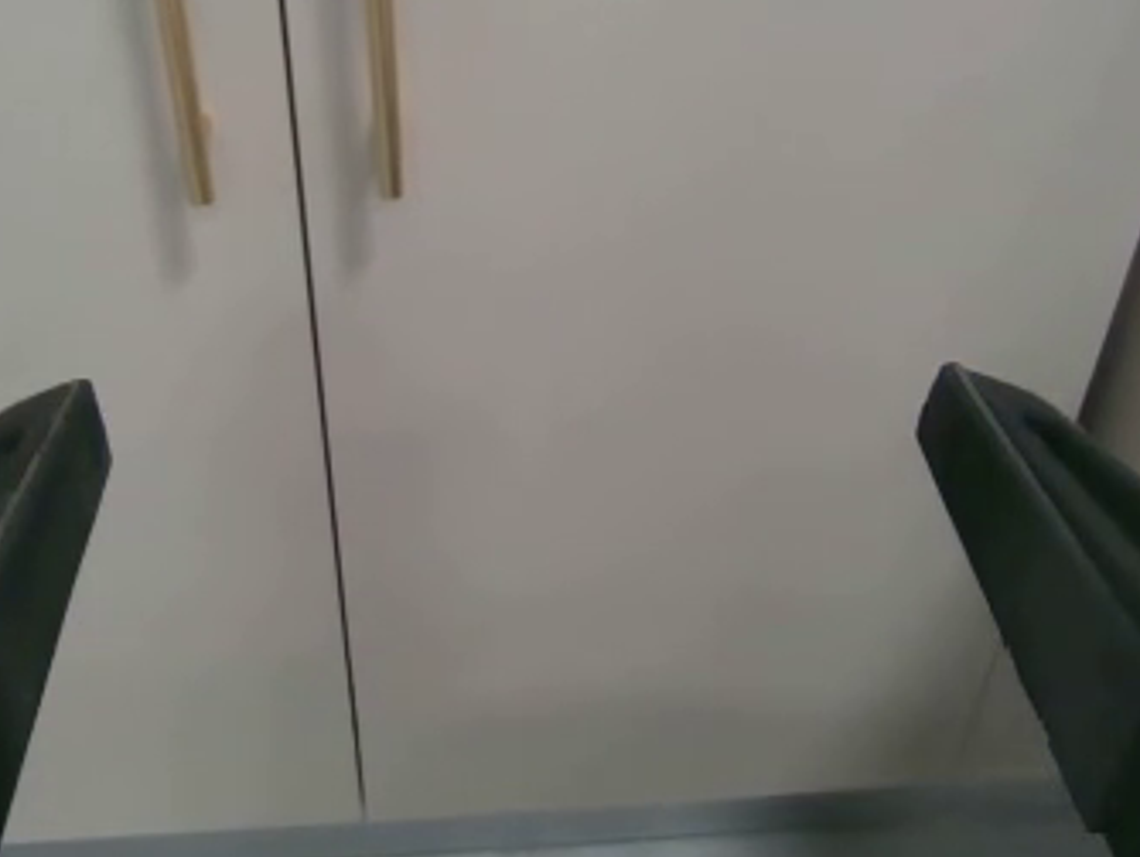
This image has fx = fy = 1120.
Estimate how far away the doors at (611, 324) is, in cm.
56.4
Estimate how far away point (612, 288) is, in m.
0.530
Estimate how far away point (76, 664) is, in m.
0.643
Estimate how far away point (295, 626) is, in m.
0.636
